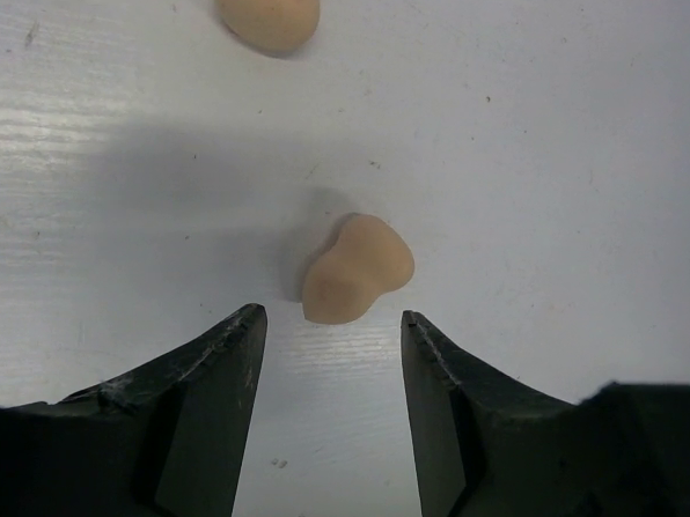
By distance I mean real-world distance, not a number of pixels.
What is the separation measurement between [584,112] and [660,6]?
3.51 inches

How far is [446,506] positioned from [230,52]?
0.586ft

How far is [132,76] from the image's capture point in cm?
17.3

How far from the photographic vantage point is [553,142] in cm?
27.1

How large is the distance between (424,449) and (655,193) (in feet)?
1.031

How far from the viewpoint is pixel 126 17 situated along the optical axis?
0.169m

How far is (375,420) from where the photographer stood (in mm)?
254

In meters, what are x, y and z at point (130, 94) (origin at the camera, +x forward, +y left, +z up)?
(0.174, 0.082, 0.062)

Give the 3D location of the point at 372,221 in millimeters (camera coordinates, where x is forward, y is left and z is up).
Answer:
(203, -12, 16)

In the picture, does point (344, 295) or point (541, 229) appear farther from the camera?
point (541, 229)

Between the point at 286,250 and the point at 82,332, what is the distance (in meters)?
0.091

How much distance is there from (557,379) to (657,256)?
4.90 inches

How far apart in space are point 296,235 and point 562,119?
17.8 centimetres

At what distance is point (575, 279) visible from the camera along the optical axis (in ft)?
0.997

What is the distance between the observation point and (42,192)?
16.8 centimetres

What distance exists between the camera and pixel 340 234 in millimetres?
208

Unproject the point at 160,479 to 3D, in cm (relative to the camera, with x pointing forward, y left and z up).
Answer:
(7.0, 2.9, -3.5)

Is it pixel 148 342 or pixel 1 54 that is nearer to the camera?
pixel 1 54

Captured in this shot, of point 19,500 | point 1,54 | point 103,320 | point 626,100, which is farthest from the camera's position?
point 626,100

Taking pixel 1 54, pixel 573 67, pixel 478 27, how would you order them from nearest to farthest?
pixel 1 54 → pixel 478 27 → pixel 573 67

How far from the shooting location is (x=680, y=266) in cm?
35.4

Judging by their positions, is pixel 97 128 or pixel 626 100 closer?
pixel 97 128

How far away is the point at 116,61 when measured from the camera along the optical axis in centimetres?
17.0
